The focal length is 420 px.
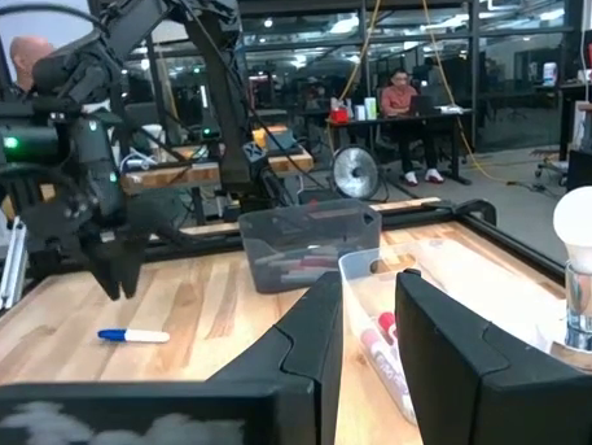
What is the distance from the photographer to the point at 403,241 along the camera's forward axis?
0.709m

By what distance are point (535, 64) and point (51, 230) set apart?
474.4 cm

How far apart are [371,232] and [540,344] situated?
247mm

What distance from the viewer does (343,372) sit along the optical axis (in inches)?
15.60

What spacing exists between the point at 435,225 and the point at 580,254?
0.425 meters

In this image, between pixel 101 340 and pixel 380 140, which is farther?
pixel 380 140

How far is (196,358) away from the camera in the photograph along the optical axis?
45.3cm

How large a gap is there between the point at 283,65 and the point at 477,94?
1973mm

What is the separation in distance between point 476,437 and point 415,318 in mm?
28

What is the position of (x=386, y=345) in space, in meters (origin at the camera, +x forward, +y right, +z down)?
(0.399, 0.088, 0.118)

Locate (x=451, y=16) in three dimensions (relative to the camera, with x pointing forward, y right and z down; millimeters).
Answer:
(3889, 1492, -1976)

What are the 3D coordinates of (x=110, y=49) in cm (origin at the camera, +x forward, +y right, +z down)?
(49.5, -20.8, -19.5)

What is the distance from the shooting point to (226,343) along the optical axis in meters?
0.474

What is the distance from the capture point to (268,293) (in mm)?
578

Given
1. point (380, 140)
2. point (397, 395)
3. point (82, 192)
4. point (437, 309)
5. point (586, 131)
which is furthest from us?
point (380, 140)

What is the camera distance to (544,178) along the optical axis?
3933mm

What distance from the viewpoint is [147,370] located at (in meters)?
0.442

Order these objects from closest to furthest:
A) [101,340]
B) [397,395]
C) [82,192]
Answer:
[397,395]
[82,192]
[101,340]

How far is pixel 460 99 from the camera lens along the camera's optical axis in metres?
4.071

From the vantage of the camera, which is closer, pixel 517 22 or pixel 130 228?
pixel 130 228

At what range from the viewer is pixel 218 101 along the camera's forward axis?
66.5 cm

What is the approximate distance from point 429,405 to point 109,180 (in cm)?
45.4

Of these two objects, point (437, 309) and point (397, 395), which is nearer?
point (437, 309)
